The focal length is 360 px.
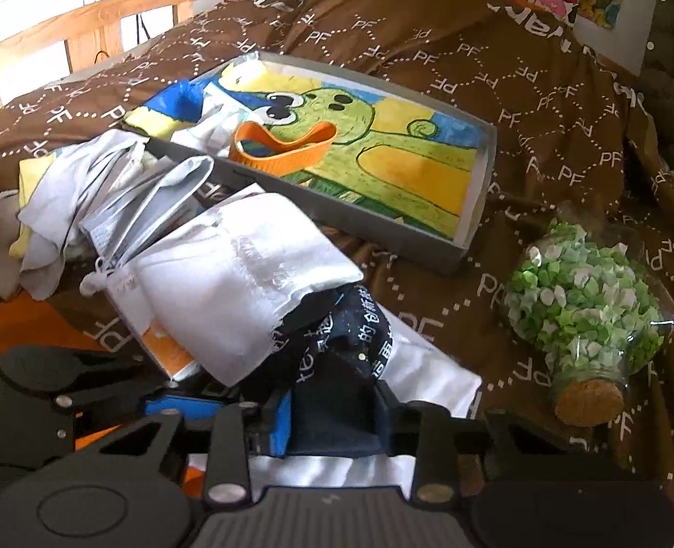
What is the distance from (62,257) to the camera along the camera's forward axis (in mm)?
196

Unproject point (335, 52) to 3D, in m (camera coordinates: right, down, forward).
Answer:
(-0.001, -0.339, 0.470)

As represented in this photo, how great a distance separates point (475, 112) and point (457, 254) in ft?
0.956

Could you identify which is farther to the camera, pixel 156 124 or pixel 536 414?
pixel 156 124

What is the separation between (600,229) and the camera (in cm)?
23.7

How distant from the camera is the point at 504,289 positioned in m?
0.246

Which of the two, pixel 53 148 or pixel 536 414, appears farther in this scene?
pixel 53 148

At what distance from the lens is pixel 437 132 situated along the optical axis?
405mm

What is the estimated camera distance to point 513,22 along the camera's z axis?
44.4 cm

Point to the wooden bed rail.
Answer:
(88, 13)

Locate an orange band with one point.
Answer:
(280, 153)

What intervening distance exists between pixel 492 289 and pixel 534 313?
0.136 feet

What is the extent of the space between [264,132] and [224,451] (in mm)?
272

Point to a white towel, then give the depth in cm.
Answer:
(241,277), 18.2 cm

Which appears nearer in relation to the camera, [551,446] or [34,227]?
[551,446]

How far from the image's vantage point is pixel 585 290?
19.7 cm

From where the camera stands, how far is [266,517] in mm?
45

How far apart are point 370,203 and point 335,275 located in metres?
0.134

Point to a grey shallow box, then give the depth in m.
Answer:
(441, 255), 0.252 m

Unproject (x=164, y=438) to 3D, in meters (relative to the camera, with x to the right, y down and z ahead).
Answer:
(-0.041, 0.038, 0.071)

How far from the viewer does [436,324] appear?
0.233 meters
